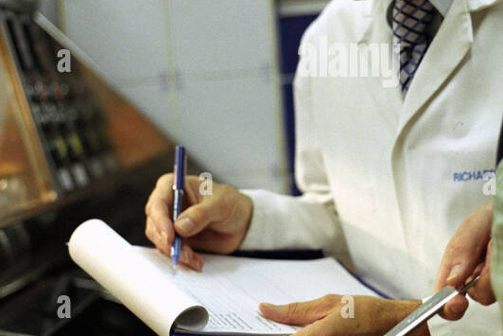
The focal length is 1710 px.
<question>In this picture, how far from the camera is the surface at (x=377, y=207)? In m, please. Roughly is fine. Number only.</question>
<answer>2.0</answer>
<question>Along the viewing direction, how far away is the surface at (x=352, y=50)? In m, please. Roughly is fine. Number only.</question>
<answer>2.1</answer>
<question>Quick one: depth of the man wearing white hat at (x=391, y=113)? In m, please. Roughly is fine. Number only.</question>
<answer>2.0</answer>
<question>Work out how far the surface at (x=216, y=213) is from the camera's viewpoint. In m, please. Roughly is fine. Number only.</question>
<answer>1.9</answer>
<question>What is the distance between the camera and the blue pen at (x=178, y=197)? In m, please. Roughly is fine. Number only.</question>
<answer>1.9</answer>
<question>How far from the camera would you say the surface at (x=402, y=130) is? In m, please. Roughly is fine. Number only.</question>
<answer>1.9</answer>
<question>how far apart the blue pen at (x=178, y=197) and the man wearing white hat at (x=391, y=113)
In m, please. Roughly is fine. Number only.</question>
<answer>0.3</answer>
